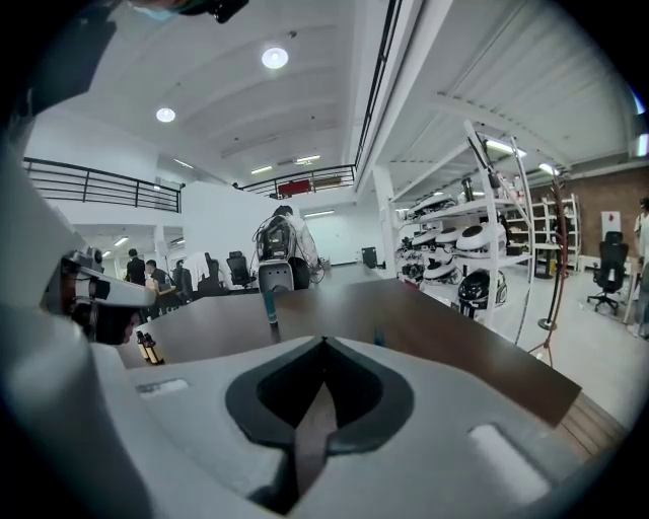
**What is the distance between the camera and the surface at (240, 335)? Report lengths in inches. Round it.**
The camera is 15 inches from the surface at (240, 335).

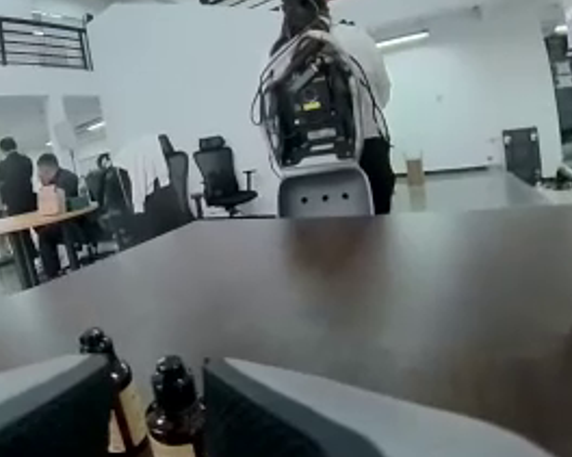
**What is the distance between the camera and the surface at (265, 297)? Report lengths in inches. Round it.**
The camera is 15 inches from the surface at (265, 297).

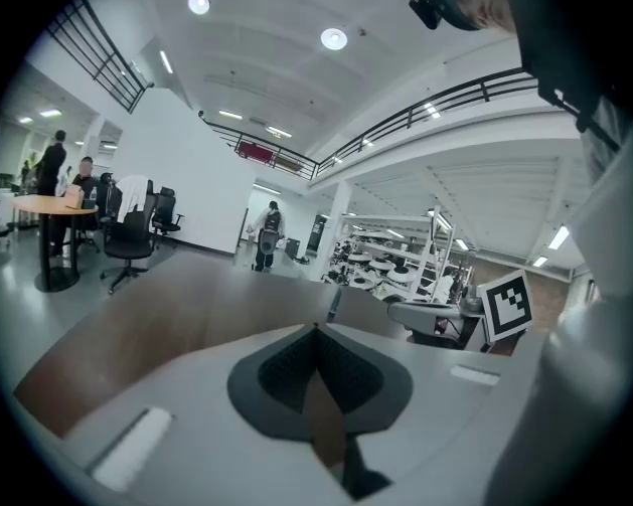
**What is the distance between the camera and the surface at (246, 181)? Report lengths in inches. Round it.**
The camera is 123 inches from the surface at (246, 181).

